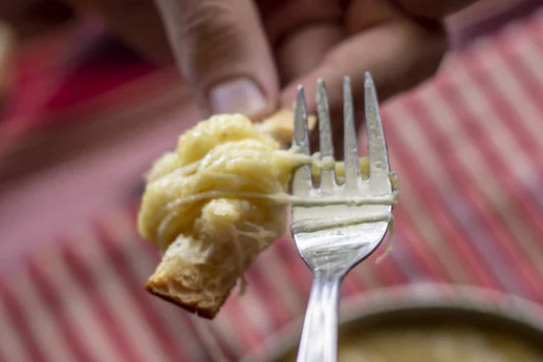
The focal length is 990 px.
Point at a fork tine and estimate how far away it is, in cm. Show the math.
Position in the image: (350, 141)
Endpoints: (347, 77), (351, 192)
Size in pixels = sqrt((351 - 347)^2 + (192 - 77)^2) = 115 px
True size: about 3.0 cm
Distance from the camera = focal length * true size / size in pixels = 990 * 3.0 / 115 = 25.8 cm
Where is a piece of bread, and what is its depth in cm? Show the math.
Position in the image: (219, 247)
Endpoints: (179, 305), (311, 119)
Size in pixels = sqrt((311 - 179)^2 + (305 - 119)^2) = 228 px
True size: about 6.0 cm
Distance from the camera = focal length * true size / size in pixels = 990 * 6.0 / 228 = 26.1 cm
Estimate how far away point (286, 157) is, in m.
0.267
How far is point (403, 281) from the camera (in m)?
0.397
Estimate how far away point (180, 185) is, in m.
0.268
